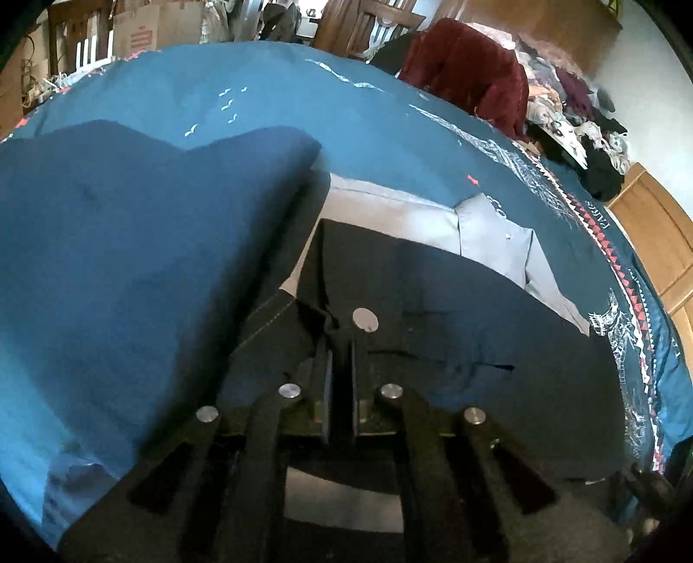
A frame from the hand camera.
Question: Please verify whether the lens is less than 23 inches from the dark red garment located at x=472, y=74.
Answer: No.

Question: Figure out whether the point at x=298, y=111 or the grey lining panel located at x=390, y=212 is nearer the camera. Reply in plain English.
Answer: From the camera's viewpoint, the closer of the grey lining panel located at x=390, y=212 and the point at x=298, y=111 is the grey lining panel located at x=390, y=212.

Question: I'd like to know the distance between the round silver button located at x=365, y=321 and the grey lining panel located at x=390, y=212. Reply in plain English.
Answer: Measured in 3D, the distance from the round silver button located at x=365, y=321 to the grey lining panel located at x=390, y=212 is 4.2 inches.

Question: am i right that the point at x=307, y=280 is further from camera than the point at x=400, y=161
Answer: No.

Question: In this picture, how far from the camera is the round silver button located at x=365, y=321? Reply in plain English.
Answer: The round silver button located at x=365, y=321 is at a depth of 5.4 inches.

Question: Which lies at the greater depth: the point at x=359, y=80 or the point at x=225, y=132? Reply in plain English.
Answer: From the camera's viewpoint, the farther of the point at x=359, y=80 and the point at x=225, y=132 is the point at x=359, y=80.

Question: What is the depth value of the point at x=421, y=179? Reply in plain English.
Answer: The point at x=421, y=179 appears at a camera distance of 10.2 inches.

